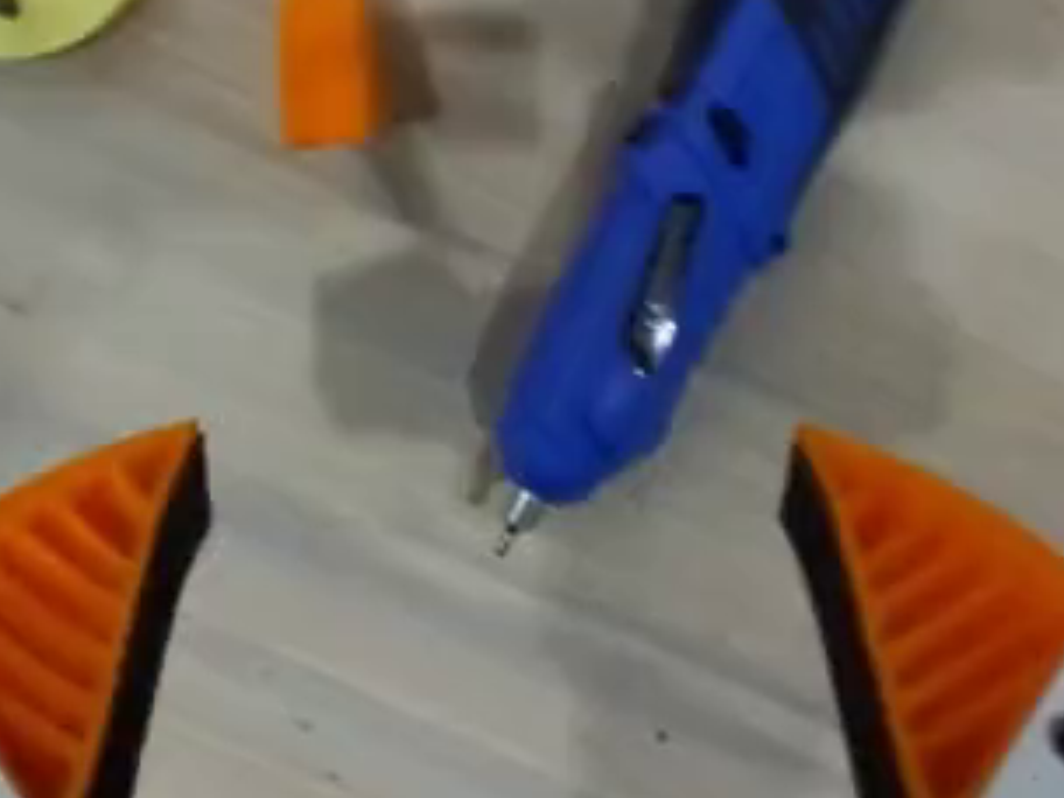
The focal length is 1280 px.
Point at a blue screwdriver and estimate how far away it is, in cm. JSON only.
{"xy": [705, 159], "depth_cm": 33.9}
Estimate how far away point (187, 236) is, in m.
0.385
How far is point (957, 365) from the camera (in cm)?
39.4
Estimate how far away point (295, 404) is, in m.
0.399
